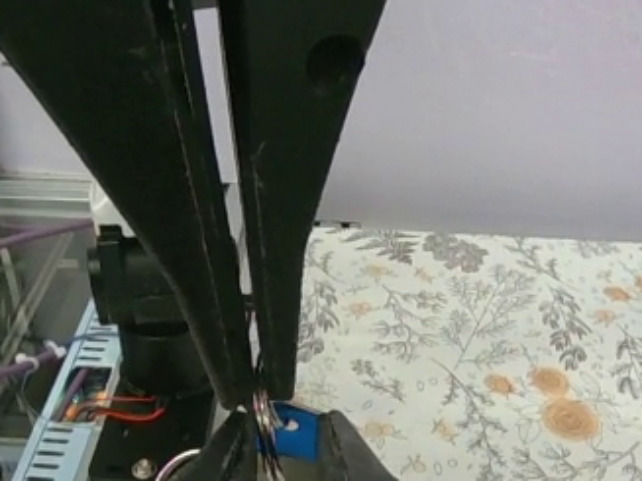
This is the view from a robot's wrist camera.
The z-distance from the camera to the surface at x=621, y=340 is 24.0 inches.
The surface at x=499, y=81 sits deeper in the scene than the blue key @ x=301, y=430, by 22.9 inches.
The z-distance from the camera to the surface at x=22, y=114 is 30.0 inches.
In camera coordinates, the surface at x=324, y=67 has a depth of 3.9 inches.
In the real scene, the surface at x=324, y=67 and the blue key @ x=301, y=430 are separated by 3.2 inches, point to point.
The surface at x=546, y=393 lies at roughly 21.8 inches from the camera.
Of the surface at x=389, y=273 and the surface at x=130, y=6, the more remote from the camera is the surface at x=389, y=273.
